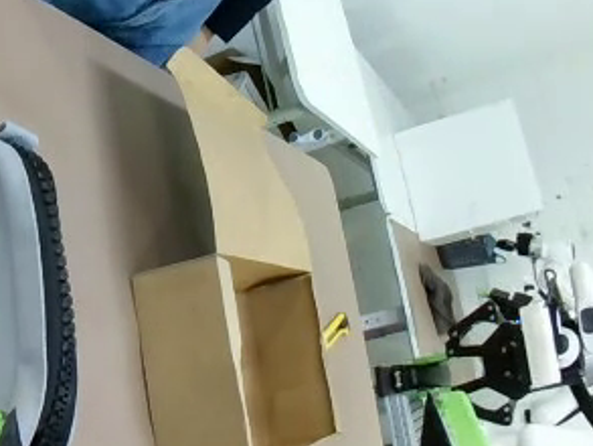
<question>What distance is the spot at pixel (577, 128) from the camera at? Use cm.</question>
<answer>around 346.3 cm</answer>
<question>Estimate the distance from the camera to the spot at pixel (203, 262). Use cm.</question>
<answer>around 59.7 cm</answer>
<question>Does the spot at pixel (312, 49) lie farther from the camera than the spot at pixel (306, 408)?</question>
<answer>yes</answer>
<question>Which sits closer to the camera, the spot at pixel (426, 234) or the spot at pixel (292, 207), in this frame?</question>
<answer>the spot at pixel (292, 207)</answer>
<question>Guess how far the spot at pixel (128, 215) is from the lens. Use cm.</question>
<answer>around 64.1 cm</answer>
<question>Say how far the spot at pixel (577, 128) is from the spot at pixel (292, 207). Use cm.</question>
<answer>around 304.3 cm</answer>
